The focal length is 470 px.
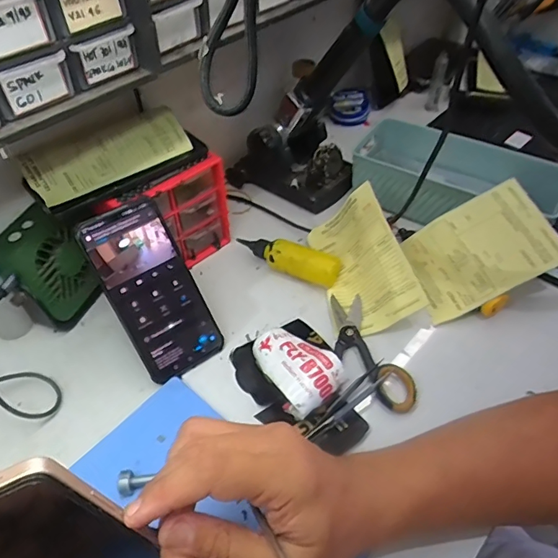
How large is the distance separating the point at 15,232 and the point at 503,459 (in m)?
0.442

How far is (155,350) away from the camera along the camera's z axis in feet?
1.444

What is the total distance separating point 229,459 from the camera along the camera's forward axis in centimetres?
24.3

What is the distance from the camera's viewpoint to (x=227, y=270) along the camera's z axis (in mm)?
548

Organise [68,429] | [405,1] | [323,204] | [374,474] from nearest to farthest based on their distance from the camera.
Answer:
[374,474]
[68,429]
[323,204]
[405,1]

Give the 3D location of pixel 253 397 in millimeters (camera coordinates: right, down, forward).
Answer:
(-24, 110, 437)

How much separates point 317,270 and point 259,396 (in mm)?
152

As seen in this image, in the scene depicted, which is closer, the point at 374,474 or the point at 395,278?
the point at 374,474

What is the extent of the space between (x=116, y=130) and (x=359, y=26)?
0.260m

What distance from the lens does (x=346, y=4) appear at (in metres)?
0.620

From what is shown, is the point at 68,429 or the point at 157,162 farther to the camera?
the point at 157,162

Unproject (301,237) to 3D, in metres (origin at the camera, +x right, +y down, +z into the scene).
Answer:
(0.027, -0.051, 0.580)

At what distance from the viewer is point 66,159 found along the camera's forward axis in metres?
0.442

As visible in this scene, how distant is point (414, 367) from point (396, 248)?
0.391 feet

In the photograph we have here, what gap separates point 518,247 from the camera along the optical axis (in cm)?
48.6

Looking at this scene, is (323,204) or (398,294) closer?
(398,294)

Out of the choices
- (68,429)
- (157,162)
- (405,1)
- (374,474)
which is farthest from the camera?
(405,1)

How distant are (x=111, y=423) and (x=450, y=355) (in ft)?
1.076

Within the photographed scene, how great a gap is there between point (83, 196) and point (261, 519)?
324 mm

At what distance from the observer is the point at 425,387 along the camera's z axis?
0.441 metres

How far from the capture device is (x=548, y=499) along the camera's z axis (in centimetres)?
32.8

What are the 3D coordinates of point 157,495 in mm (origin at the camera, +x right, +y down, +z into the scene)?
(-61, 109, 236)

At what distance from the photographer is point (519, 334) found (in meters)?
0.485
